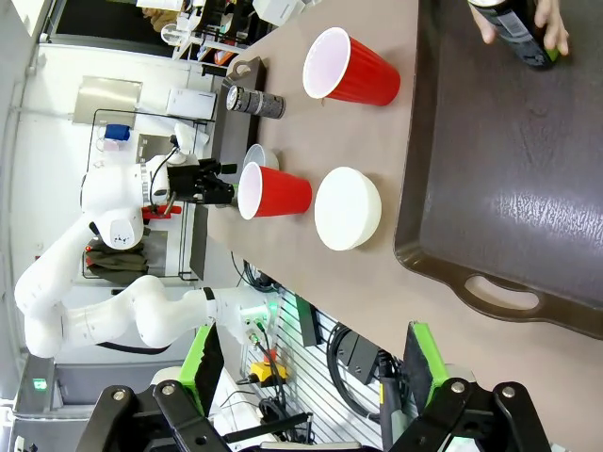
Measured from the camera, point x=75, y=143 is 386.1 cm away.
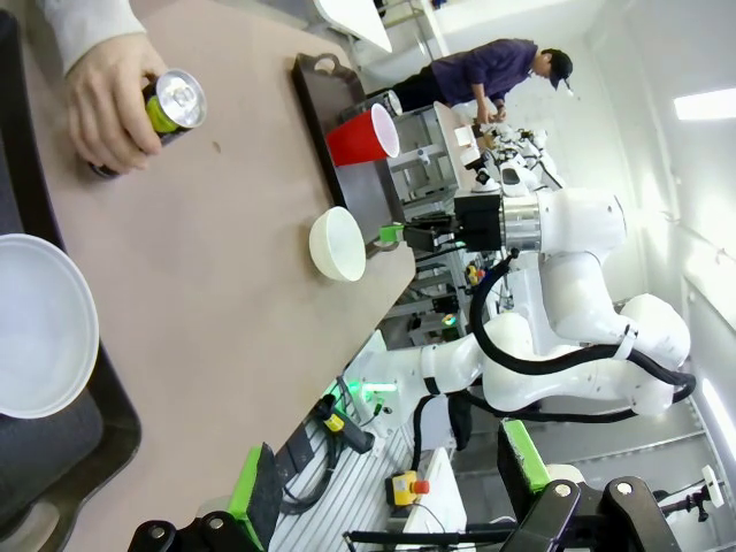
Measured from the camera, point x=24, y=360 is 22.3 cm away.
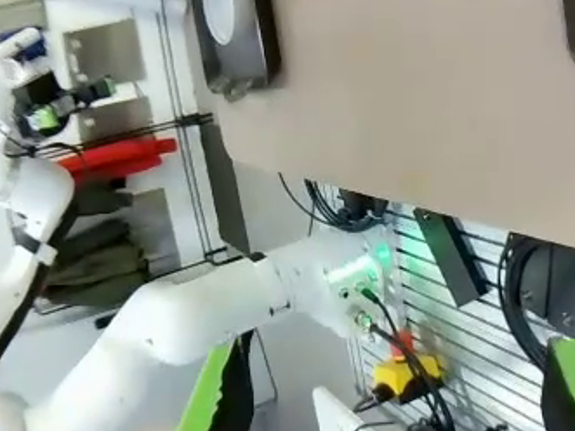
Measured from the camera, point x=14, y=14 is 447.8 cm away.
